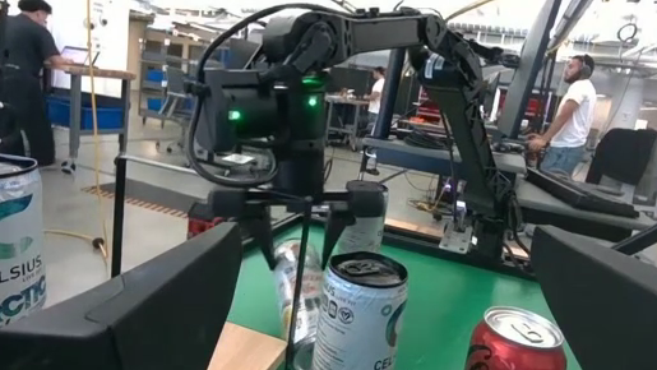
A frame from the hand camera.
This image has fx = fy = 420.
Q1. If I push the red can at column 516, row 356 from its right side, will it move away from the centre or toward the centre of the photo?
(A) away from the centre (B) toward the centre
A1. B

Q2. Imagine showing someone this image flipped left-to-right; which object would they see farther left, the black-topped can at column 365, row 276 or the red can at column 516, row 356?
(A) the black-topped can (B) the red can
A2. B

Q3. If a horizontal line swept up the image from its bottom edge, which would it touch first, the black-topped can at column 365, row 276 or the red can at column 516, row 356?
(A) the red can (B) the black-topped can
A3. A

